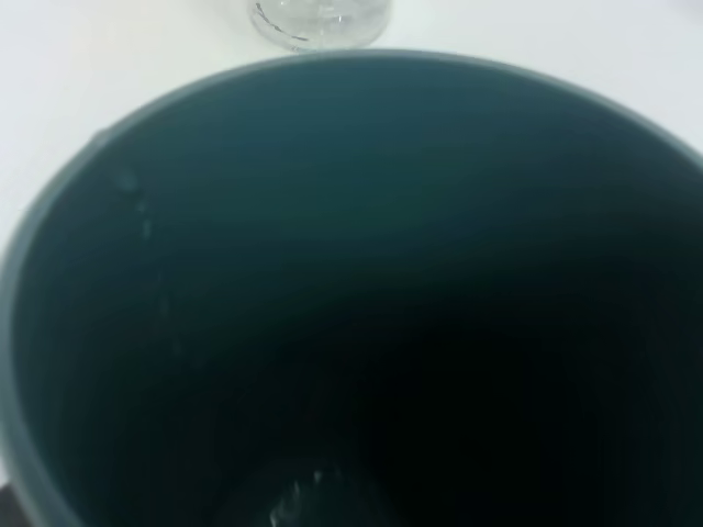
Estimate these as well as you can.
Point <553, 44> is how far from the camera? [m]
0.301 meters
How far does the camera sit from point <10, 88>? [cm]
26.4 centimeters
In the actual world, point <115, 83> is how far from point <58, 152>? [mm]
40 millimeters
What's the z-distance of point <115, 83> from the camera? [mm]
271 millimeters
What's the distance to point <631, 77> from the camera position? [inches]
11.6 inches
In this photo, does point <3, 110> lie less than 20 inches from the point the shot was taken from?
yes
